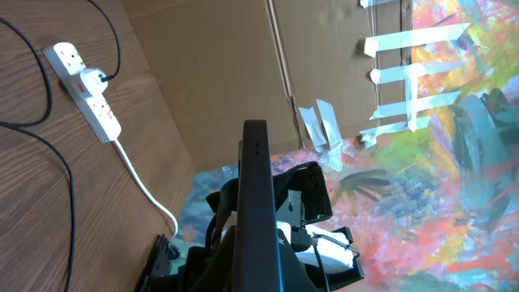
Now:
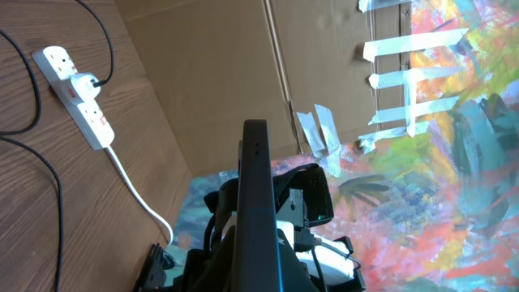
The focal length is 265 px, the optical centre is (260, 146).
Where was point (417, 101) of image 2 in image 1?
[418, 96]
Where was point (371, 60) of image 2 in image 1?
[373, 55]
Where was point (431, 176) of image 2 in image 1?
[432, 171]
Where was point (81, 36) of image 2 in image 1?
[88, 32]
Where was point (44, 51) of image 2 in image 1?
[54, 47]
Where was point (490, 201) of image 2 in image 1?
[491, 196]
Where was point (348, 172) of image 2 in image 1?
[349, 166]
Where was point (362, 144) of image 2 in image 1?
[363, 139]
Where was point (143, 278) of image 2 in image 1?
[150, 267]
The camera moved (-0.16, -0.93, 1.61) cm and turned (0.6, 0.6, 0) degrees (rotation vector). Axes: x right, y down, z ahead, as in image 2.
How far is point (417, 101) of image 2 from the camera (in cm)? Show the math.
Match in image 1: (418, 96)
Lens distortion: small
With the camera's turn undone = (418, 96) rotated by (-0.6, -0.6, 0) degrees = (414, 99)
Disparity in x = 414 - 417 = -3 px, too small to triangulate
Estimated depth ≈ 94.3 cm
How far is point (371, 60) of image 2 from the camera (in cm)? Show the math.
Match in image 1: (373, 55)
Lens distortion: small
With the camera's turn undone = (373, 55) rotated by (-0.6, -0.6, 0) degrees = (369, 58)
Disparity in x = 369 - 371 = -2 px, too small to triangulate
Estimated depth ≈ 87.0 cm
